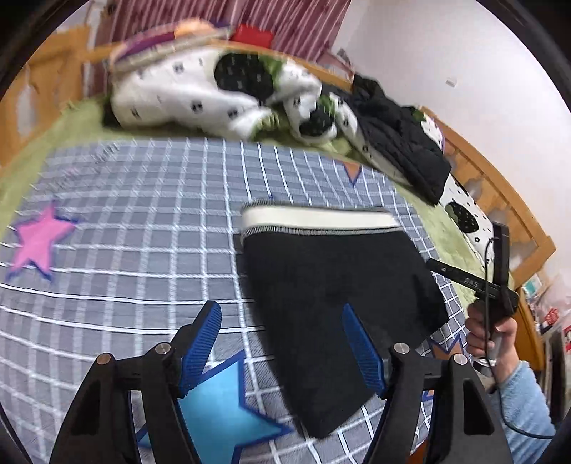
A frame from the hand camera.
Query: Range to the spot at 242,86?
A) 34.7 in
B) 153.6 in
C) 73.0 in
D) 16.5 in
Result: D) 16.5 in
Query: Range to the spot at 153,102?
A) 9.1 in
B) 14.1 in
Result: B) 14.1 in
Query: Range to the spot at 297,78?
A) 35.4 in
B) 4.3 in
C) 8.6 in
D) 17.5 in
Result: D) 17.5 in
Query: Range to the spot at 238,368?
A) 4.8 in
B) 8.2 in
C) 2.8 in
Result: B) 8.2 in
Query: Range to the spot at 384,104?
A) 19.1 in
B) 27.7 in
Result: B) 27.7 in
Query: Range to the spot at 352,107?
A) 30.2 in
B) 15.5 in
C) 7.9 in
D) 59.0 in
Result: A) 30.2 in
